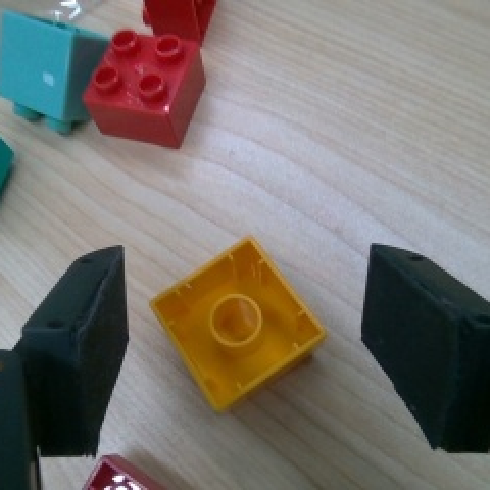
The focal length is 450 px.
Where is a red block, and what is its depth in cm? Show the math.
Location: (145, 86)
Edges: (96, 70), (197, 103)
Apparent size = √((197 − 96)² + (103 − 70)²) = 106 px
True size ≈ 3.6 cm
Depth = focal length × true size / apparent size = 450 × 3.6 / 106 = 15.3 cm
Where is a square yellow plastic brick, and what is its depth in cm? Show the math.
Location: (241, 327)
Edges: (185, 357), (289, 288)
Apparent size = √((289 − 185)² + (357 − 288)²) = 125 px
True size ≈ 3.1 cm
Depth = focal length × true size / apparent size = 450 × 3.1 / 125 = 11.2 cm
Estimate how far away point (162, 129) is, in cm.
14.8
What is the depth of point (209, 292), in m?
0.118
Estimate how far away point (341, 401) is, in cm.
11.9
